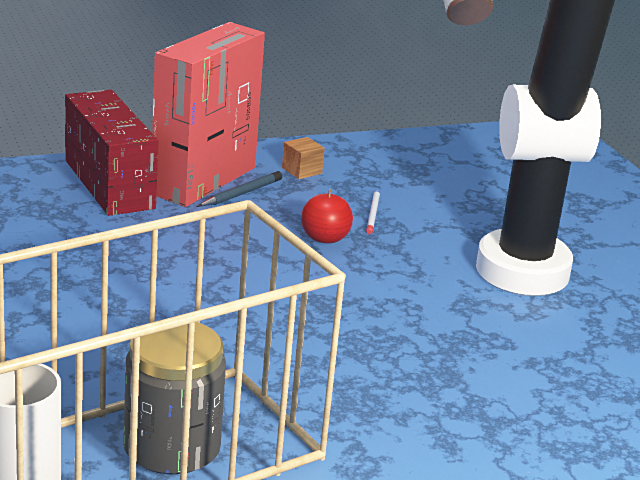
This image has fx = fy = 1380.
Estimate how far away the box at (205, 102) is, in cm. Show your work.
Actual span ≈ 21.2 cm
Edge pixels: (198, 199), (211, 29)
Span in the image = √((211 - 198)² + (199 - 29)²) = 170 px
Depth = focal length · actual span / span in the image = 1380 · 21.2 / 170 = 172.1 cm
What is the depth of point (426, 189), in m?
1.803
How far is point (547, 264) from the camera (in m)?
1.573
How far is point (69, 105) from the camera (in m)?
1.731
